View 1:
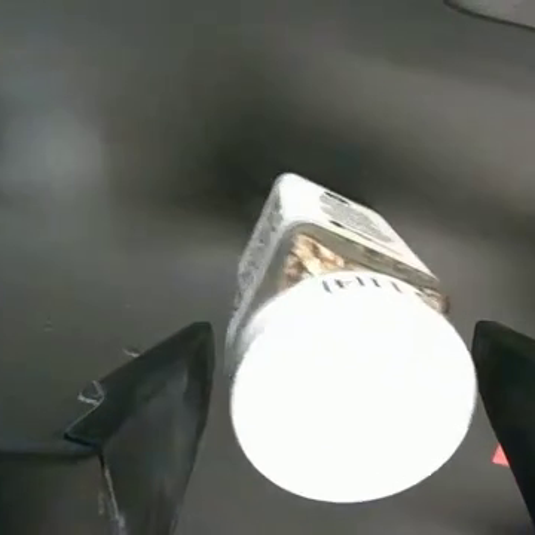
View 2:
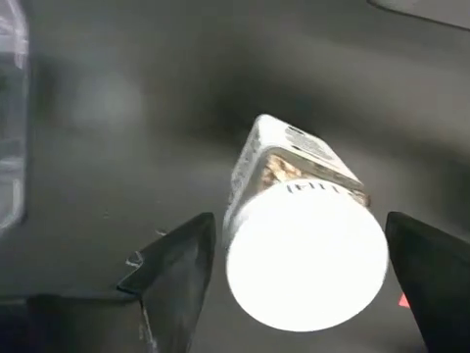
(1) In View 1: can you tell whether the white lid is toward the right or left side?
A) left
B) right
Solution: B
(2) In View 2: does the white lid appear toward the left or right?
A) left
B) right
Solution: B
